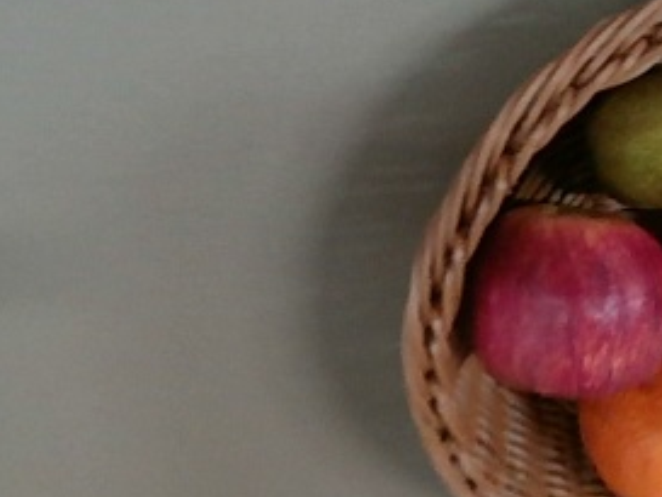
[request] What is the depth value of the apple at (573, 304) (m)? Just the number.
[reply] 0.310
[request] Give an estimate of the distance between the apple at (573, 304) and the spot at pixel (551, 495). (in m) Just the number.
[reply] 0.111
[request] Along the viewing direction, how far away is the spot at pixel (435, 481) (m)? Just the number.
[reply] 0.433
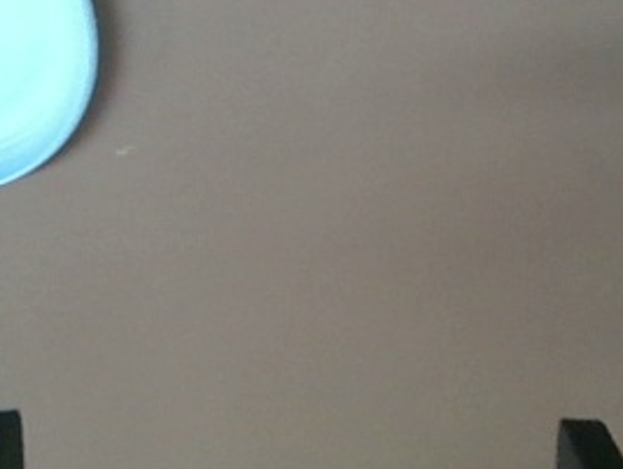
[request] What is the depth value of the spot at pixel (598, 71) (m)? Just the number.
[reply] 0.534
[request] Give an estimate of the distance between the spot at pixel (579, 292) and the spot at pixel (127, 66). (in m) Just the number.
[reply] 0.326
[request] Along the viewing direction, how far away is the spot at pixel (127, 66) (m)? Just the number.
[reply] 0.551
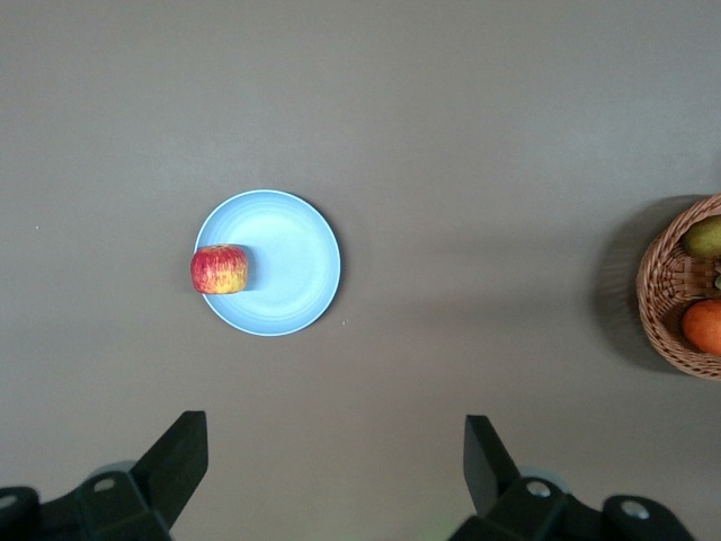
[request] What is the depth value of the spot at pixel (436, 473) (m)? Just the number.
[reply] 0.660
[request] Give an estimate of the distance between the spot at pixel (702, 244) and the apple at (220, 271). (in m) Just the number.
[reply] 0.599
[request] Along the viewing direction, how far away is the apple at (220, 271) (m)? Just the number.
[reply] 0.547
